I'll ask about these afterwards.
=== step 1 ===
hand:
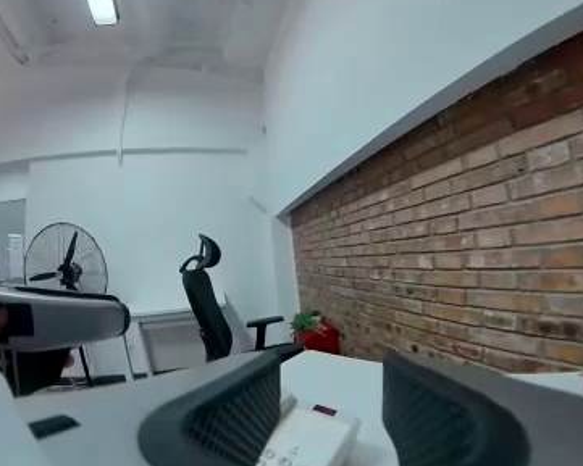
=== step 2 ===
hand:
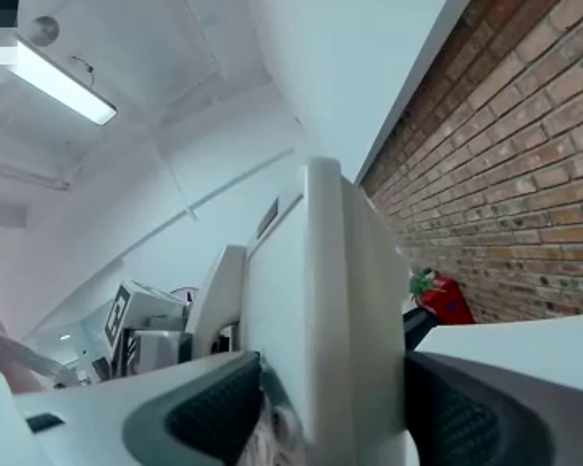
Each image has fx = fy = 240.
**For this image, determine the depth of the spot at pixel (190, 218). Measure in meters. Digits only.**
2.48

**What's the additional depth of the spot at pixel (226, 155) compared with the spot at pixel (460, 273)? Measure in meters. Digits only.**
1.34

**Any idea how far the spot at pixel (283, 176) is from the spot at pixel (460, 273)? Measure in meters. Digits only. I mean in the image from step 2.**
1.79

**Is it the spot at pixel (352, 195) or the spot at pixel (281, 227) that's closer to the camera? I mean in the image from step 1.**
spot at pixel (352, 195)

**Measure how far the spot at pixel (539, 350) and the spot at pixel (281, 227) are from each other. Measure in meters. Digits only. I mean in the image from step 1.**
2.07

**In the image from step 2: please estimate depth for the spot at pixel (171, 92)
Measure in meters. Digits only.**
2.27

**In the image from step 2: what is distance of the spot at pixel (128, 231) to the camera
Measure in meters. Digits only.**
2.56

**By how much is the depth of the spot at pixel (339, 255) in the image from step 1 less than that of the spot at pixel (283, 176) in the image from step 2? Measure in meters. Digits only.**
1.00

